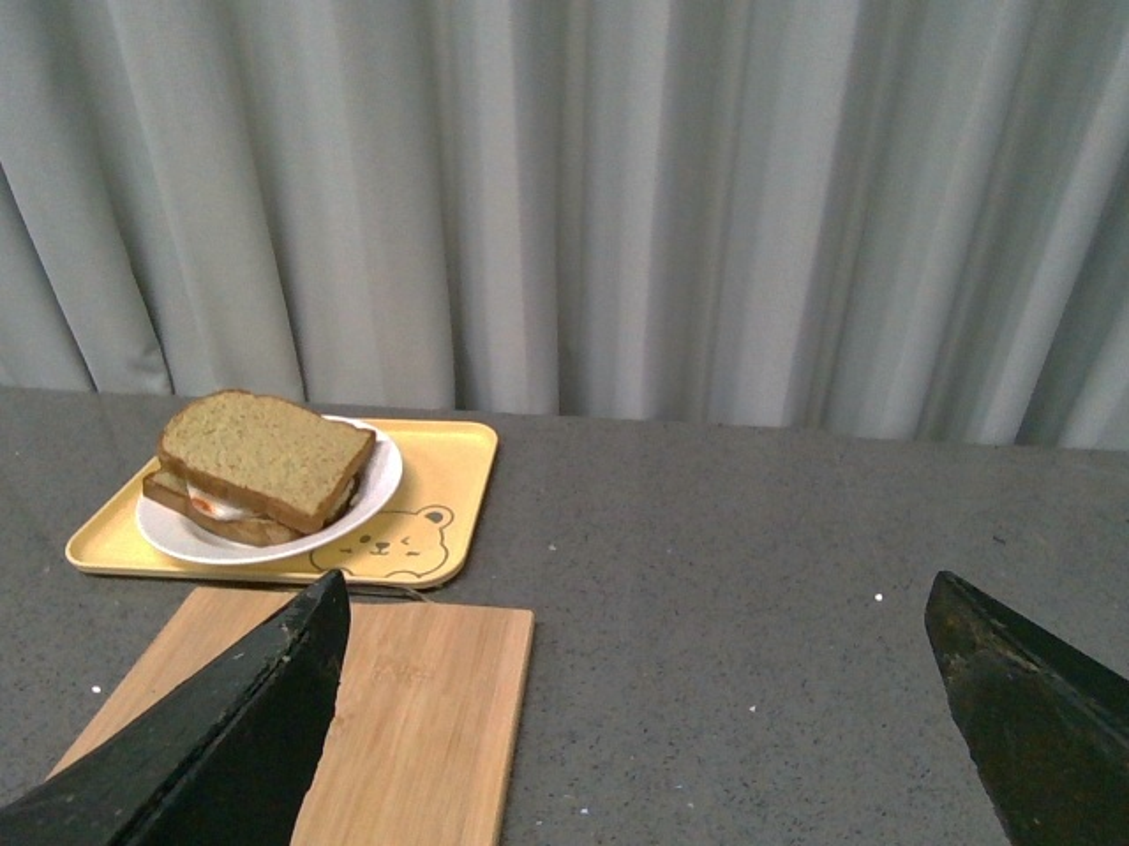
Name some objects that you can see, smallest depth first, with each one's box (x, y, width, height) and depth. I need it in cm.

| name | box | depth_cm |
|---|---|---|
| wooden cutting board | [55, 589, 478, 257] | 37.2 |
| sandwich | [143, 390, 233, 156] | 50.8 |
| white plate | [136, 416, 266, 150] | 52.1 |
| yellow tray | [65, 419, 432, 170] | 55.1 |
| gray curtain | [0, 0, 1129, 448] | 64.2 |

